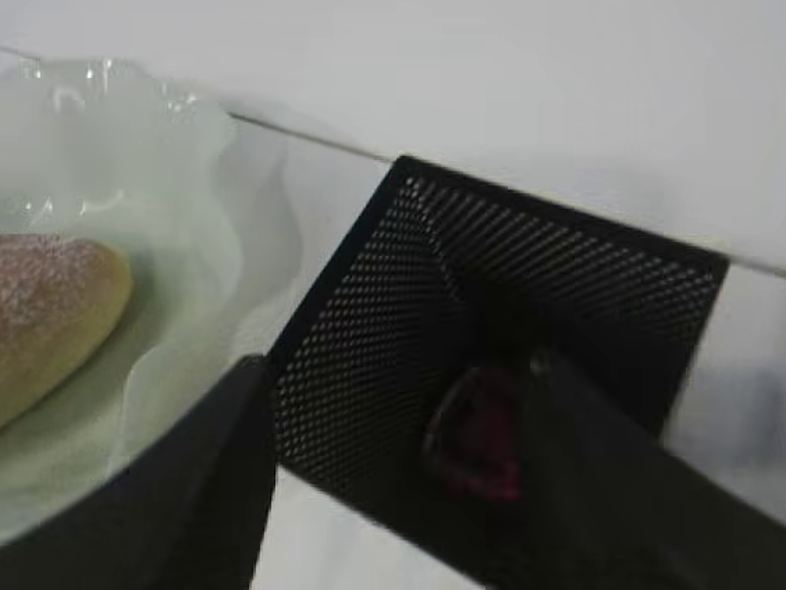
Seen from the wrist camera, the reddish sharpener at x=480, y=436 sits off the gripper axis vertically, at 3 inches down.
The lateral move that lines the hand up with the reddish sharpener at x=480, y=436 is 1 inch to the right.
The estimated depth of the reddish sharpener at x=480, y=436 from the camera is 8 inches.
